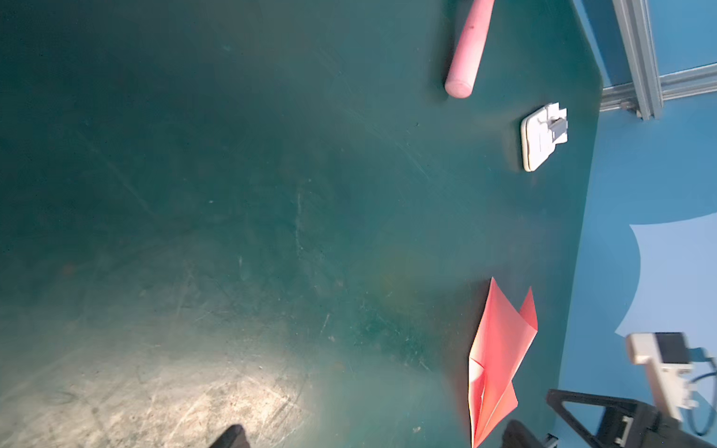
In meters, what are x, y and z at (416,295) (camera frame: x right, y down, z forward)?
(0.056, 0.065, 0.299)

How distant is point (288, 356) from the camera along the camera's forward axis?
0.215 meters

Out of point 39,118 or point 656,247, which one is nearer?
point 39,118

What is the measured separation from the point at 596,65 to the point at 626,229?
0.305 metres

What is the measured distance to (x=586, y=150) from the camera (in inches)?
24.39

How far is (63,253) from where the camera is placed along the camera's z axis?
14.2cm

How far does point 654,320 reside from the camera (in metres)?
0.525

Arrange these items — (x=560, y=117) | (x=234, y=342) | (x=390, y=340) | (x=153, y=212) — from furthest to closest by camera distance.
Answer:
(x=560, y=117)
(x=390, y=340)
(x=234, y=342)
(x=153, y=212)

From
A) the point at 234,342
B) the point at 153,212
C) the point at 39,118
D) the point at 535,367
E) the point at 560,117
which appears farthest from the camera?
the point at 535,367

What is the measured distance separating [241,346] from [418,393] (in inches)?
7.91

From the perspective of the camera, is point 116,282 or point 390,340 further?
point 390,340

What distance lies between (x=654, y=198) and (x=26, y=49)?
0.797 meters

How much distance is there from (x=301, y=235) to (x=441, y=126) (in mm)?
176

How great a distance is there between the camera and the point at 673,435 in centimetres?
26.9

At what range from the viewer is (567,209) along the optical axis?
573 millimetres

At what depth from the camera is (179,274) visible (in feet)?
0.559

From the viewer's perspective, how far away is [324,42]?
217 millimetres

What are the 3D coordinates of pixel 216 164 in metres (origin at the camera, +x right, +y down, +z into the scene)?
(-0.077, -0.029, 0.179)

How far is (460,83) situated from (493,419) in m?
0.393

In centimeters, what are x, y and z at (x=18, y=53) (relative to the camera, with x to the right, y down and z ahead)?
(-12.9, -6.1, 13.2)

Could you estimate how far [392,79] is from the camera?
258mm

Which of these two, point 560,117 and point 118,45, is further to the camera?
point 560,117

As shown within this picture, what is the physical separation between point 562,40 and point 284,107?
1.650ft
